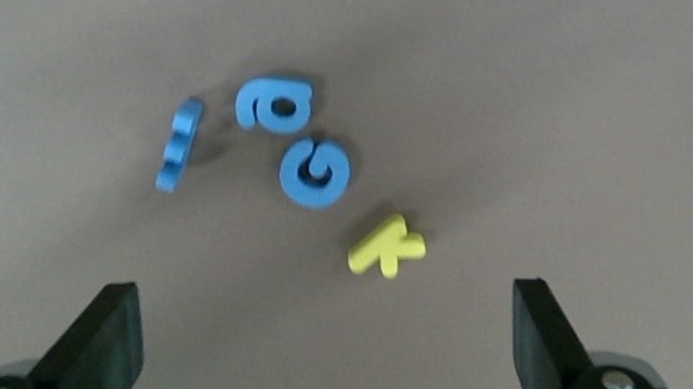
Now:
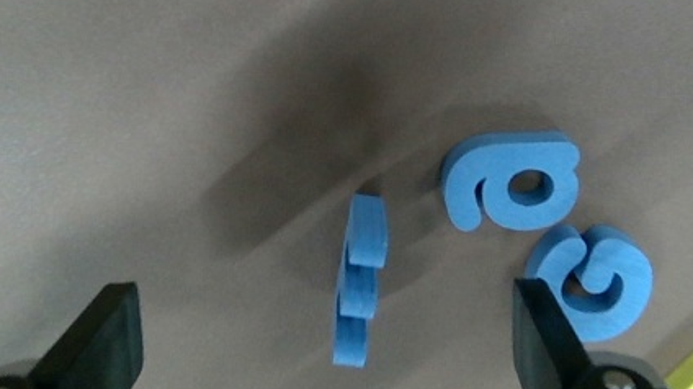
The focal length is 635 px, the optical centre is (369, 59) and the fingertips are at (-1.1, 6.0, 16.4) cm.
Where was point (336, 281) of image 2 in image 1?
[166, 142]
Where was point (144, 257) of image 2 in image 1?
[57, 118]
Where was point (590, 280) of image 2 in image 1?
[313, 168]
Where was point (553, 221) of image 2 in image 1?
[294, 129]
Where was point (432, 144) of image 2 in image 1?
[235, 77]
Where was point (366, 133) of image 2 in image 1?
[199, 66]
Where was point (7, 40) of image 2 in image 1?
out of view
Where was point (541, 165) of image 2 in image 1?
[290, 95]
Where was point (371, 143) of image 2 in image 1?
[201, 72]
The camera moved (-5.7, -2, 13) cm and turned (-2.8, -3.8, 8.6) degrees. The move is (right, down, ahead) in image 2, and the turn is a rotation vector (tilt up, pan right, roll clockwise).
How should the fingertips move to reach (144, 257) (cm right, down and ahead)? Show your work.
In image 1: (57, 118)
Lens distortion: small
Corrected for the turn = (57, 118) rotated by (2.8, 3.8, -8.6) degrees = (118, 127)
Parallax in y = 127 - 257 = -130 px
Pixels from centre = 127 - 59 = 68 px
Depth = (focal length * move down - pixels from centre * move ahead) / parallax = (635 * (-2) - 68 * 13) / (-130) = (-1270 - 884) / (-130) = -2154 / (-130) = 16.6 cm
Right of the camera = (x - centre x) * depth / focal length = (144 - 369) * 16.6 / 635 = -5.9 cm
Down from the camera = (y - centre y) * depth / focal length = (257 - 59) * 16.6 / 635 = 5.2 cm
From the fingertips = (right, down, depth) - fingertips = (-5.9, 5.2, 16.6) - (-1.1, 6.0, 16.4) = (-4.8, -0.8, 0.2) cm
Between the fingers? maybe
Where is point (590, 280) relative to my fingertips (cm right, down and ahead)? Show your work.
In image 1: (313, 168)
Lens distortion: small
Corrected for the turn = (313, 168) rotated by (2.8, 3.8, -8.6) degrees = (370, 140)
Parallax in x = 370 - 590 = -220 px
Pixels from centre = 370 - 369 = 1 px
Depth = (focal length * move right - pixels from centre * move ahead) / parallax = (635 * (-5.7) - 1 * 13) / (-220) = (-3619.5 - 13) / (-220) = -3632.5 / (-220) = 16.5 cm
Right of the camera = (x - centre x) * depth / focal length = (590 - 369) * 16.5 / 635 = 5.7 cm
Down from the camera = (y - centre y) * depth / focal length = (280 - 59) * 16.5 / 635 = 5.7 cm
From the fingertips = (right, down, depth) - fingertips = (5.7, 5.7, 16.5) - (-1.1, 6.0, 16.4) = (6.8, -0.3, 0.1) cm
Between the fingers? no
